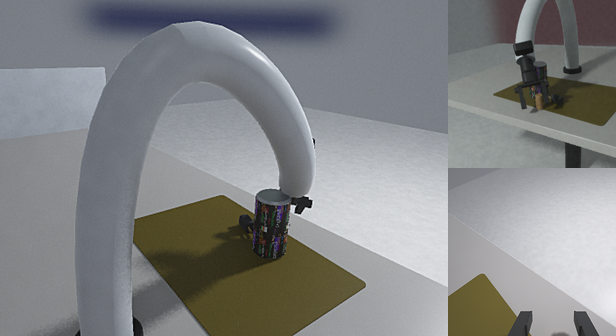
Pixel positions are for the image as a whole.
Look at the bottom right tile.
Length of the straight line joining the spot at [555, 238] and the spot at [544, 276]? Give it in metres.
0.50
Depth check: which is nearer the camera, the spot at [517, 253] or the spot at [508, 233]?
spot at [517, 253]
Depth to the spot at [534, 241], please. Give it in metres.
1.31
